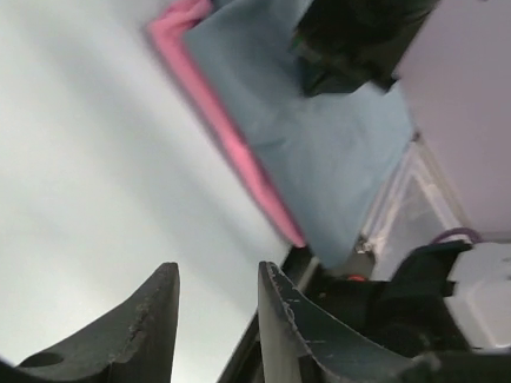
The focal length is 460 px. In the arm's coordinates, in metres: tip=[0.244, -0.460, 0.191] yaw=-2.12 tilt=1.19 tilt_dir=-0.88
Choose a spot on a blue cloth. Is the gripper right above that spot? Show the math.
Blue cloth: at (329, 150)
Where the gripper would land: (37, 290)
Offset right in the image ~ 0.232 m
Offset up in the image ~ 0.128 m
Image right, in the arm's axes = (cos(yaw), sin(yaw)) = (cos(-2.12), sin(-2.12)) = (-0.522, -0.853)
Image up, in the arm's axes = (-sin(yaw), cos(yaw)) = (0.853, -0.522)
Move = offset right * image right + offset up * image up = 0.232 * (-0.522, -0.853) + 0.128 * (0.853, -0.522) = (-0.012, -0.265) m
New position = tip + move = (0.244, -0.460) + (-0.012, -0.265) = (0.232, -0.725) m
Distance to move = sqrt((-0.012)**2 + (-0.265)**2) = 0.265 m
Lined up (within 0.02 m)? 0.265 >= 0.02, so no
